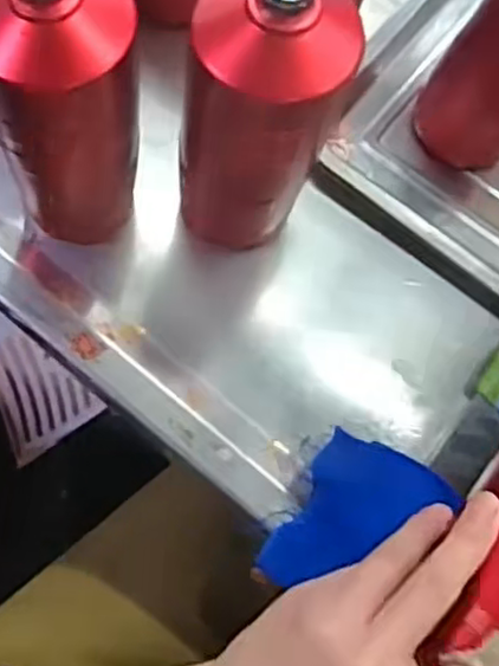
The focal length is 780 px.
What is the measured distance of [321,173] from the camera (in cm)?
53.2

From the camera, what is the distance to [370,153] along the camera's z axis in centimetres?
55.8

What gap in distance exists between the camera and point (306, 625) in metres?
0.35

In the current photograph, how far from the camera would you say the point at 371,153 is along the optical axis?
55.9 centimetres

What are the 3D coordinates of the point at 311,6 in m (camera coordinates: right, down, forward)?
(0.027, -0.147, 0.348)

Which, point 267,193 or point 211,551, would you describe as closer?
point 267,193

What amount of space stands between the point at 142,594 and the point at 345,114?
380 millimetres

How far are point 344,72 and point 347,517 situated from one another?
0.23 metres

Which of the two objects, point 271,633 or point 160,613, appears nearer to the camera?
point 271,633

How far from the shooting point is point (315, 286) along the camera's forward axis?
1.02m

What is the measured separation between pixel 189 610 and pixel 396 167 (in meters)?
0.36

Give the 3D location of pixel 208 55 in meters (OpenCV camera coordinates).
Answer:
(-0.019, -0.131, 0.360)

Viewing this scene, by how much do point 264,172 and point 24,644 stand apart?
13.98 inches

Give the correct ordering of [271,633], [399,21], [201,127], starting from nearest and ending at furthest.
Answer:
[271,633] < [201,127] < [399,21]

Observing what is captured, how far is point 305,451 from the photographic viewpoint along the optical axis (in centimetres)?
47.8

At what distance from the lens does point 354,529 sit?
42.2cm

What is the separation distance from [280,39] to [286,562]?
26.1 centimetres

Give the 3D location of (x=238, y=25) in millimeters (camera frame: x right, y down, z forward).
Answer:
(-6, -143, 357)

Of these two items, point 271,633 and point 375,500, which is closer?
point 271,633

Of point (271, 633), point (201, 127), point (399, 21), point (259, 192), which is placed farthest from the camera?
point (399, 21)

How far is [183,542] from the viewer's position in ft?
2.03

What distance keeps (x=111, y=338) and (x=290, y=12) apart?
0.752 ft

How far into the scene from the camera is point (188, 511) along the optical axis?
63.4cm
